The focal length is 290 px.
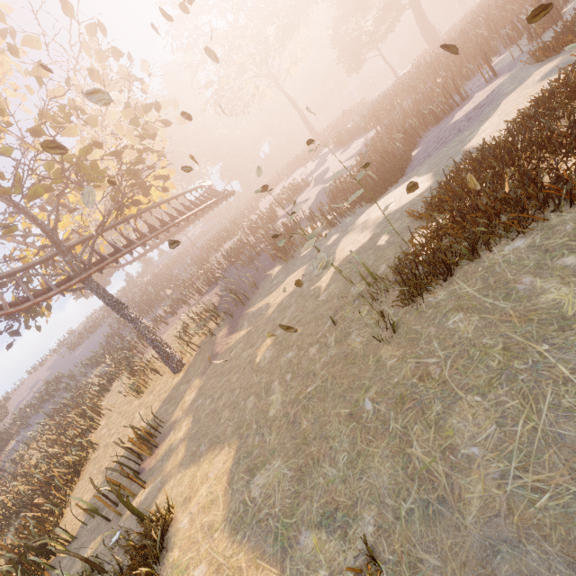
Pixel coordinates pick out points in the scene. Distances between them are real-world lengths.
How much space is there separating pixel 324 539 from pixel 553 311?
3561mm

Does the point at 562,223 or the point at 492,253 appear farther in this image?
the point at 492,253

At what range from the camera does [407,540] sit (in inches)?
107

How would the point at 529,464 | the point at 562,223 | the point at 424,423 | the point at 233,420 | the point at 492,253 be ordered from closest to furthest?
the point at 529,464, the point at 424,423, the point at 562,223, the point at 492,253, the point at 233,420

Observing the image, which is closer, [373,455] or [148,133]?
[373,455]

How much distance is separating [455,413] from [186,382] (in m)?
12.3

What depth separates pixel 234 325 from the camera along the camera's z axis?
14.4 metres

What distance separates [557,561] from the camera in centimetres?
201

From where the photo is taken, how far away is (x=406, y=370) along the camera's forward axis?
159 inches

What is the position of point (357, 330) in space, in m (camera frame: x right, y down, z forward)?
(1.36, 0.83, 5.62)

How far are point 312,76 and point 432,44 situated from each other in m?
27.6

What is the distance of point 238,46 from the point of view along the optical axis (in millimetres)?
29984

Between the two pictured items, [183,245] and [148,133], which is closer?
[148,133]

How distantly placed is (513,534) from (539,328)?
1.95 metres

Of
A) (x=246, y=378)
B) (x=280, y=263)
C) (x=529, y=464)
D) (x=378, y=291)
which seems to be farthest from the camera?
(x=280, y=263)

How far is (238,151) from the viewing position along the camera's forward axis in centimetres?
6825

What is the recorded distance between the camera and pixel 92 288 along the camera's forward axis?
14.1 metres

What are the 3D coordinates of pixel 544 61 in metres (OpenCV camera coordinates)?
(8.36, -7.37, 9.38)

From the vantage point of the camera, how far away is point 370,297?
6.20 metres

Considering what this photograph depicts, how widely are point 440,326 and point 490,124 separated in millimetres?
8199

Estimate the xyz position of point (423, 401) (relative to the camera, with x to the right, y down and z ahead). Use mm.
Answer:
(1661, 1396, 3531)

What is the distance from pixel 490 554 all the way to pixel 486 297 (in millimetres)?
2761

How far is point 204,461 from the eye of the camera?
6.45 m
